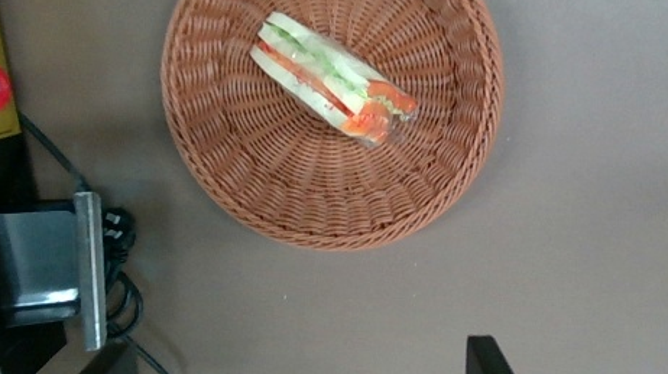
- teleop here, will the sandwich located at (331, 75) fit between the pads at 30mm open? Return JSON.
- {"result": false}
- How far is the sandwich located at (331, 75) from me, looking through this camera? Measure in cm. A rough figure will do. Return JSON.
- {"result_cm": 42}
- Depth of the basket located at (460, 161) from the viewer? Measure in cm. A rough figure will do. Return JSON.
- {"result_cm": 50}
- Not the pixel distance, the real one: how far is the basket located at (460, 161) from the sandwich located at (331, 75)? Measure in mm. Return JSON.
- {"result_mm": 146}
